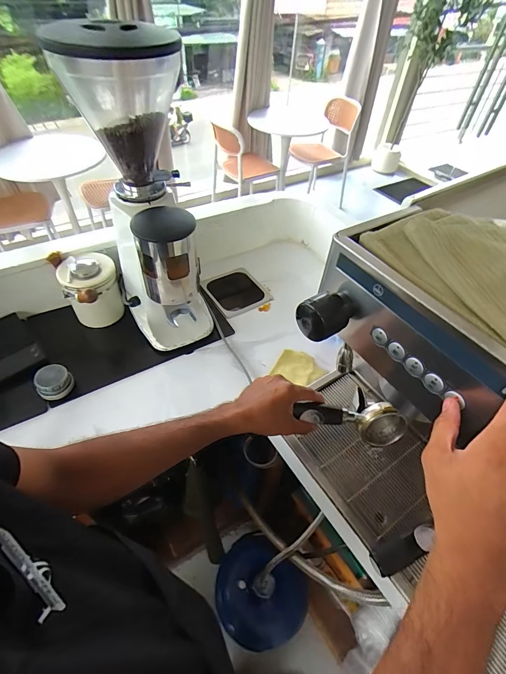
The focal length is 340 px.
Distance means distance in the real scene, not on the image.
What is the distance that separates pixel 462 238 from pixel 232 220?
0.723 metres

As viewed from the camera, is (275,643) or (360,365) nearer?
(360,365)

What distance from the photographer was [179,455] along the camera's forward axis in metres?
0.448

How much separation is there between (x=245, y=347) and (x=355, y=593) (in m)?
0.528

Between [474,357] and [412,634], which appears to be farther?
[474,357]

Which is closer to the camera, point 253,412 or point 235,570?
point 253,412

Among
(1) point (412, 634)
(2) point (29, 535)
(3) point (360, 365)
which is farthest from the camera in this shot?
(3) point (360, 365)

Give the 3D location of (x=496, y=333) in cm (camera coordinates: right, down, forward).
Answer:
(21.5, -0.3, 30.2)

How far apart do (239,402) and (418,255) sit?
0.293m

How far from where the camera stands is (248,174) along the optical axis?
2208 mm

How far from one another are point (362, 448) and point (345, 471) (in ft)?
0.165

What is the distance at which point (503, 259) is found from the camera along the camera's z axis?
36.8 centimetres

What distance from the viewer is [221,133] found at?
193.8 cm

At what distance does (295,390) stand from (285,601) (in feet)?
2.461

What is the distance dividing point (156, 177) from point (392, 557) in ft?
2.492

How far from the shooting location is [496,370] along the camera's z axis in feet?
0.941

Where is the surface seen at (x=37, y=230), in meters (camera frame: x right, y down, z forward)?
(-1.142, -0.563, 1.817)

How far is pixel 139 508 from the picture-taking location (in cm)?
81.3

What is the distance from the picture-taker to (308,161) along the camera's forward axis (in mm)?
2533

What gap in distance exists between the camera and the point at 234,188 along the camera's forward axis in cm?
232.2

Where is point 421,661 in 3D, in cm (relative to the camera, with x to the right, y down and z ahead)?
(11.6, 22.3, 23.6)

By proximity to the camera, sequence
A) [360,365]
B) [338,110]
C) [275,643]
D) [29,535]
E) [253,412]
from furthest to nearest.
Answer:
[338,110] → [275,643] → [360,365] → [253,412] → [29,535]

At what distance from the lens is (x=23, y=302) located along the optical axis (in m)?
0.805
